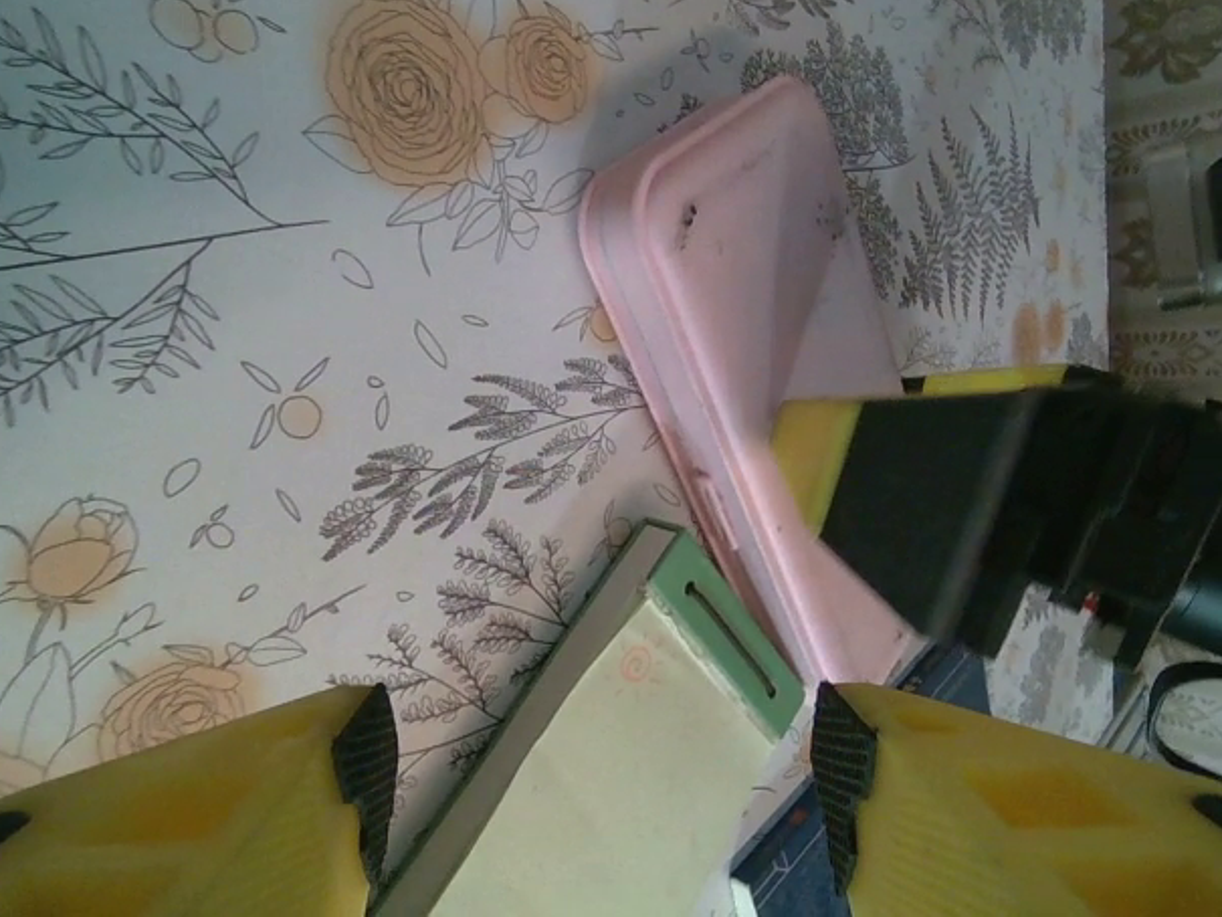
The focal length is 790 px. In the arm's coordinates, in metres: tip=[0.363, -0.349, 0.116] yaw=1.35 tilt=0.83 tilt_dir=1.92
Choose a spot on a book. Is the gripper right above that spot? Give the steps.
Book: pixel (604, 796)
Going straight down, the gripper lands at: (291, 585)
Error right in the picture ≈ 0.076 m
Error up in the picture ≈ -0.067 m
Picture right, in the arm's axes = (cos(yaw), sin(yaw)) = (cos(1.35), sin(1.35)) = (0.219, 0.976)
Picture up, in the arm's axes = (-sin(yaw), cos(yaw)) = (-0.976, 0.219)
Move = error right × picture right + error up × picture up = 0.076 × (0.219, 0.976) + (-0.067) × (-0.976, 0.219) = (0.082, 0.060) m
New position = tip + move = (0.363, -0.349) + (0.082, 0.060) = (0.445, -0.289) m
Distance to move = √(0.082² + 0.060²) = 0.102 m
Lined up (within 0.02 m)? 0.102 ≥ 0.02, so no
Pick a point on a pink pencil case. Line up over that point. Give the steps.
Pink pencil case: pixel (726, 259)
Going straight down, the gripper lands at: (291, 585)
Error right in the picture ≈ 0.103 m
Error up in the picture ≈ 0.074 m
Picture right, in the arm's axes = (cos(yaw), sin(yaw)) = (cos(1.35), sin(1.35)) = (0.219, 0.976)
Picture up, in the arm's axes = (-sin(yaw), cos(yaw)) = (-0.976, 0.219)
Move = error right × picture right + error up × picture up = 0.103 × (0.219, 0.976) + 0.074 × (-0.976, 0.219) = (-0.050, 0.117) m
New position = tip + move = (0.363, -0.349) + (-0.050, 0.117) = (0.313, -0.232) m
Distance to move = √((-0.050)² + 0.117²) = 0.127 m
Already lined up (within 0.02 m)? 0.127 ≥ 0.02, so no
